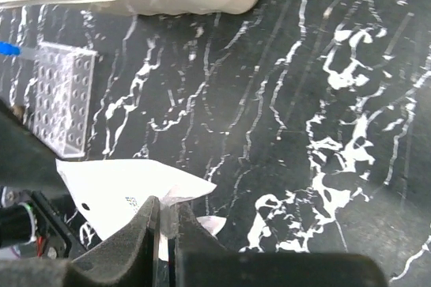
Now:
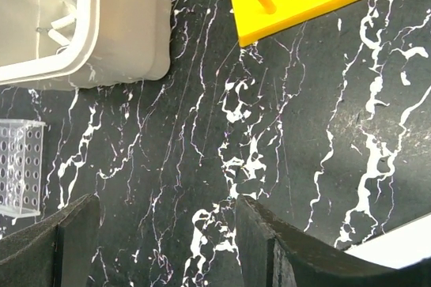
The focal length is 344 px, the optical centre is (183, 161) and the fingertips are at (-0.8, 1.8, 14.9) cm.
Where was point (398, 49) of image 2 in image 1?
out of view
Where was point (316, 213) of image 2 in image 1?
out of view
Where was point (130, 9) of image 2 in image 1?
out of view
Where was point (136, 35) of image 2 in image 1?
out of view
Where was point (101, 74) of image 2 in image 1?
out of view
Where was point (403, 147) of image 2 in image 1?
out of view
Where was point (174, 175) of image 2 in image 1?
[241, 143]
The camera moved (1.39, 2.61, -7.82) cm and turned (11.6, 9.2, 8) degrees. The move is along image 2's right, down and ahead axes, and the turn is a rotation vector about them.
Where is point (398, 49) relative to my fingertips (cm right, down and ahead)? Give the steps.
In image 1: out of view, so can't triangulate
Estimated depth: about 26.4 cm
Right of the camera: about 16.7 cm
Down from the camera: about -8.7 cm
From the fingertips = (right, down, depth) - fingertips = (16.7, -8.7, 26.4) - (-0.8, 1.8, 14.9) = (17.5, -10.5, 11.5) cm
Would closing now pinch that exact spot? no
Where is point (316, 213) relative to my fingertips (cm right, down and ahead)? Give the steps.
In image 1: out of view, so can't triangulate
Estimated depth: about 29.4 cm
Right of the camera = (x - centre x) * depth / focal length = (316 - 183) * 29.4 / 344 = 11.4 cm
Down from the camera = (y - centre y) * depth / focal length = (213 - 161) * 29.4 / 344 = 4.4 cm
From the fingertips = (right, down, depth) - fingertips = (11.4, 4.4, 29.4) - (-0.8, 1.8, 14.9) = (12.2, 2.6, 14.5) cm
Would closing now pinch that exact spot? no
